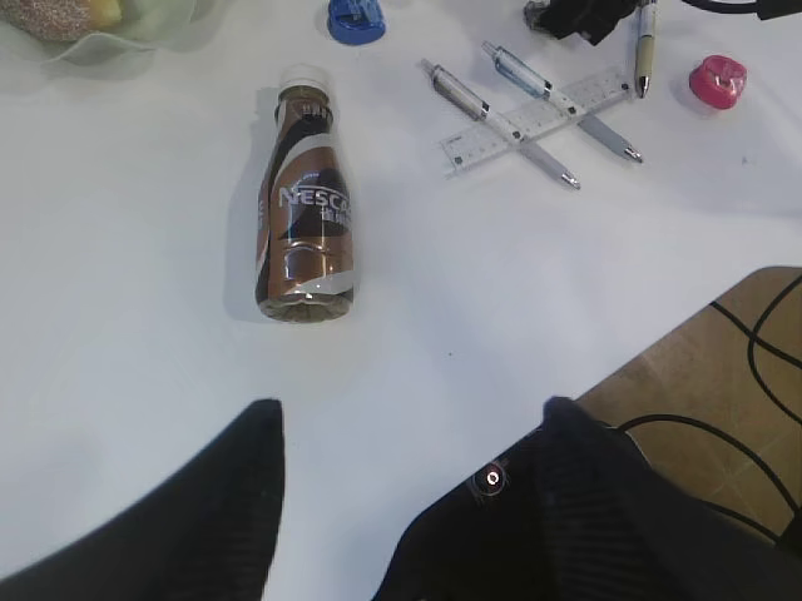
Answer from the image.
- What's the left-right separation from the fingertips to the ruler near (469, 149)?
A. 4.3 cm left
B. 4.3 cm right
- B. 4.3 cm right
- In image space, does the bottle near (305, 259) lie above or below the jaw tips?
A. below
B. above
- B. above
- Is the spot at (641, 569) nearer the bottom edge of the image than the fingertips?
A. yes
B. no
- A. yes
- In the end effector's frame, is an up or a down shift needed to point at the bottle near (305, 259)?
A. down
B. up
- A. down
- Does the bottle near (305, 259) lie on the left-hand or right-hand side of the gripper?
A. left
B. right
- A. left
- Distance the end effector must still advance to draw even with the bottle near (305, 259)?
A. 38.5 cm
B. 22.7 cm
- B. 22.7 cm
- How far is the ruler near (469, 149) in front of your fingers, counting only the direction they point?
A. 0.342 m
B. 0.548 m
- A. 0.342 m
